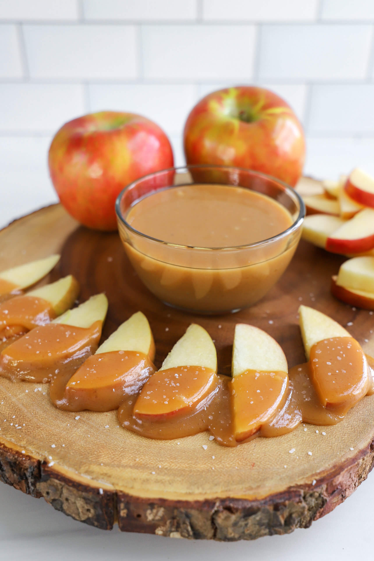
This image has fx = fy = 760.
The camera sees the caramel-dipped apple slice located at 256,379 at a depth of 15.8 in.
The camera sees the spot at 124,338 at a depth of 16.9 in.
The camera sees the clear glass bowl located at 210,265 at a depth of 17.0 in.
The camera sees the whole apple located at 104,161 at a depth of 20.4 in.
